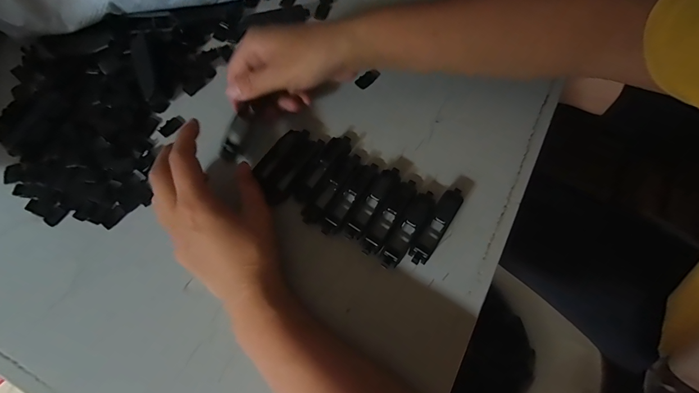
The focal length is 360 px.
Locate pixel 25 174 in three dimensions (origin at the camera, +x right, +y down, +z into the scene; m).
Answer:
(-0.296, -0.020, 0.327)

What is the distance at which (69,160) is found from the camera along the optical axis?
0.325 m

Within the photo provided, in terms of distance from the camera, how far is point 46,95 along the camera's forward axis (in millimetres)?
348

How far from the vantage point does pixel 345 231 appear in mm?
291

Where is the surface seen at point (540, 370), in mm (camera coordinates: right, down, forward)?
(312, 284, 586)

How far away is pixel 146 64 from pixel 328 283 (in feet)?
0.891

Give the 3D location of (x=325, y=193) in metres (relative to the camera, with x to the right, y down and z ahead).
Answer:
(-0.021, -0.003, 0.311)

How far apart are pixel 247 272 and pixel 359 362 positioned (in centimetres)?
9.8

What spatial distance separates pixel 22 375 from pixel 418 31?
0.390 m

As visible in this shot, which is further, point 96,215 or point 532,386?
point 532,386

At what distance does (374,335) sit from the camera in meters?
0.275

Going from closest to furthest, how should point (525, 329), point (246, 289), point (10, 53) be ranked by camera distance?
point (246, 289) < point (10, 53) < point (525, 329)

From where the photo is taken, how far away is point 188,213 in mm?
244

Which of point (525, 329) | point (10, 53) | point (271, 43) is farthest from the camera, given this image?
point (525, 329)

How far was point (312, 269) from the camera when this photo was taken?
28.9cm

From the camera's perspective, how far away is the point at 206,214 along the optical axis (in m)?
0.245

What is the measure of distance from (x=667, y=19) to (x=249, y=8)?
0.364m

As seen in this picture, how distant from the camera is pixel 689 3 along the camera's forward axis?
0.210 meters

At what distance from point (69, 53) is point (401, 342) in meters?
0.421

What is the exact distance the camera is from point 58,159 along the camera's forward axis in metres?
0.328

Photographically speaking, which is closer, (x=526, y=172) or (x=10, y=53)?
(x=526, y=172)

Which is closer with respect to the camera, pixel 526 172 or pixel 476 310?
pixel 476 310

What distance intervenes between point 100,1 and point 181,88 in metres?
0.104
